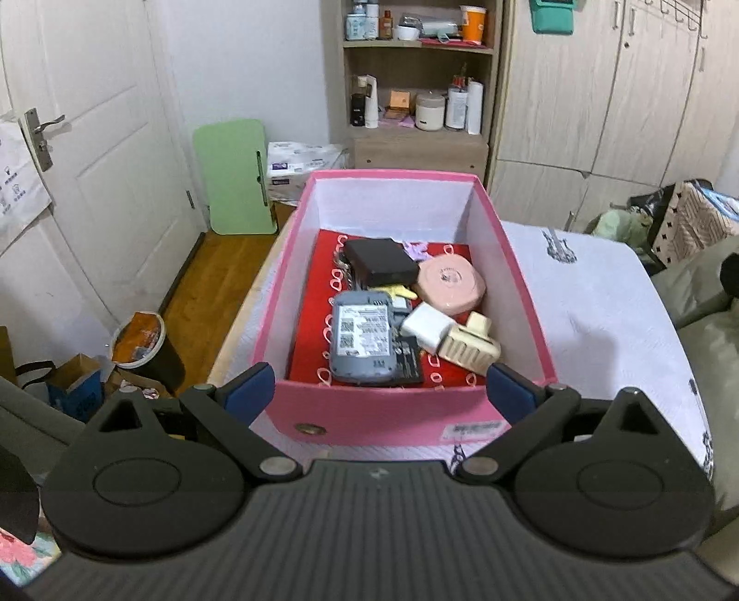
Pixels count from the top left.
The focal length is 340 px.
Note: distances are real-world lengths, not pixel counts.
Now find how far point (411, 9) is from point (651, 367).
50.1 inches
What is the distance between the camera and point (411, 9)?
37.1 inches
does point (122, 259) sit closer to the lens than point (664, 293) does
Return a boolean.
false
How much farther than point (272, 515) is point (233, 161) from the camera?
54.3 inches
